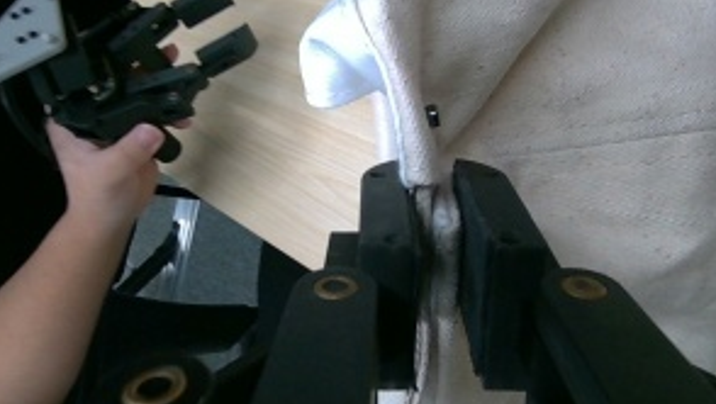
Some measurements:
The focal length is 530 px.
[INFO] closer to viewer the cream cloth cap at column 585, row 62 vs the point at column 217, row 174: the cream cloth cap at column 585, row 62
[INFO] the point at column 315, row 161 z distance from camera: 39.4 cm
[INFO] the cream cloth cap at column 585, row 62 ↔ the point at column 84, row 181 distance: 34.8 cm
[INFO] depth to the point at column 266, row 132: 42.7 cm
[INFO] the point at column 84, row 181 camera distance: 38.0 cm
